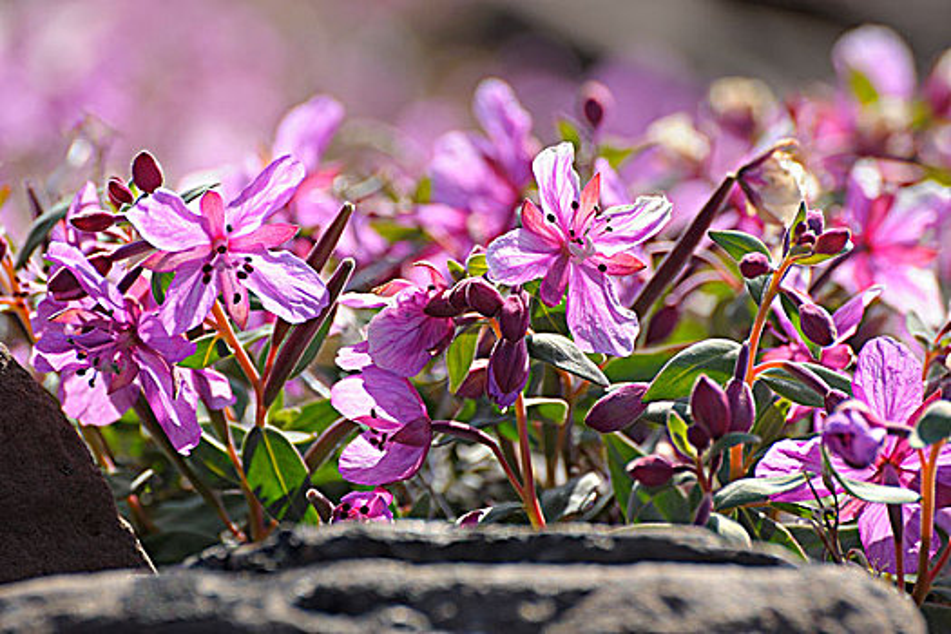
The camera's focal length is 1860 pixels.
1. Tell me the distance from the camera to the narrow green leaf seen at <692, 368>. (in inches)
15.5 in.
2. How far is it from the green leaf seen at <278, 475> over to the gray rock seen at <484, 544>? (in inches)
3.6 in.
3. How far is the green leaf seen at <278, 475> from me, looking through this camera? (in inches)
16.1 in.
